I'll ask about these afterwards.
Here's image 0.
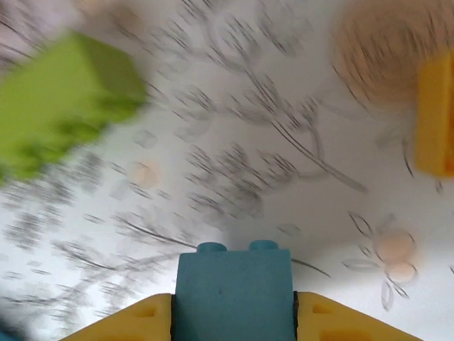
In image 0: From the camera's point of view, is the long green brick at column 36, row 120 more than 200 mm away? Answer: No.
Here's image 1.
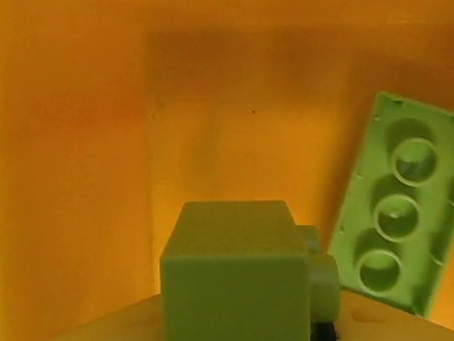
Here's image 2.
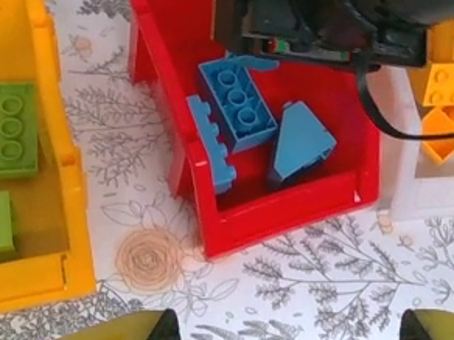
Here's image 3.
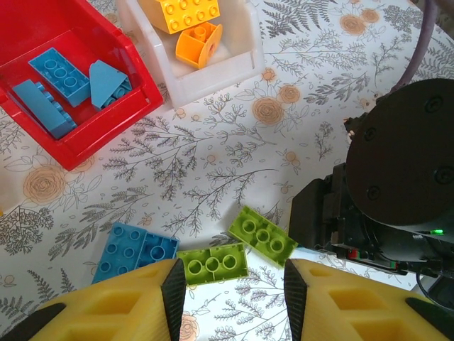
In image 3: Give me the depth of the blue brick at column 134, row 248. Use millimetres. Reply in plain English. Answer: Along the camera's viewing axis, the blue brick at column 134, row 248 is 251 mm out.
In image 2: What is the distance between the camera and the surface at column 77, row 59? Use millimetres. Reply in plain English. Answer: The estimated depth of the surface at column 77, row 59 from the camera is 431 mm.
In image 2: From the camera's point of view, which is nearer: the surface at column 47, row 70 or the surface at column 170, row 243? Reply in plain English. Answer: Comparing the surface at column 47, row 70 and the surface at column 170, row 243, the smaller distance from the camera belongs to the surface at column 47, row 70.
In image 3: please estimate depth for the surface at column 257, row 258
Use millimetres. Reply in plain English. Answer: The surface at column 257, row 258 is at a depth of 282 mm.
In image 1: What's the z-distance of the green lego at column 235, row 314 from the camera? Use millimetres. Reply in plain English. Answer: Measured from the camera, the green lego at column 235, row 314 is 65 mm away.
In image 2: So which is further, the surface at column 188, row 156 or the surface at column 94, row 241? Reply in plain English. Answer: Between the surface at column 188, row 156 and the surface at column 94, row 241, the object deeper in the scene is the surface at column 94, row 241.
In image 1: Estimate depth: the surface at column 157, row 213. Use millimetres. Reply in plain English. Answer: Seen from the camera, the surface at column 157, row 213 lies at a depth of 158 mm.
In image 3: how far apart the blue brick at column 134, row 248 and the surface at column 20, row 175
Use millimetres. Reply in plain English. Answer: A string stretched from the blue brick at column 134, row 248 to the surface at column 20, row 175 would measure 146 mm.
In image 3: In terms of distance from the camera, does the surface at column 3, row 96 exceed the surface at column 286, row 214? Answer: No.
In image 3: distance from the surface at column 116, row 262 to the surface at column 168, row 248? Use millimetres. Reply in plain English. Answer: The real-world distance between the surface at column 116, row 262 and the surface at column 168, row 248 is approximately 47 mm.
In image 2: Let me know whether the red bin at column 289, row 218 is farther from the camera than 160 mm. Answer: Yes.
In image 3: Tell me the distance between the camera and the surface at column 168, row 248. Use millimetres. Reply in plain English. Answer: Judging by eye, the surface at column 168, row 248 is 254 mm from the camera.
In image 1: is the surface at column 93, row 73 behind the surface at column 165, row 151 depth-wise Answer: No.
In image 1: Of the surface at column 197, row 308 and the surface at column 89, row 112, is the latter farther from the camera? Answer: Yes.
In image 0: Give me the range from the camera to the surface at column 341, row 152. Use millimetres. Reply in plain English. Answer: From the lens, the surface at column 341, row 152 is about 112 mm away.
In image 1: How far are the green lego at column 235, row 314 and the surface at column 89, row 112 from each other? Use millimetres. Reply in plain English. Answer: A string stretched from the green lego at column 235, row 314 to the surface at column 89, row 112 would measure 64 mm.
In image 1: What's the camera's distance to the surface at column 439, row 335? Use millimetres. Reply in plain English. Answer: The camera sees the surface at column 439, row 335 at a depth of 72 mm.
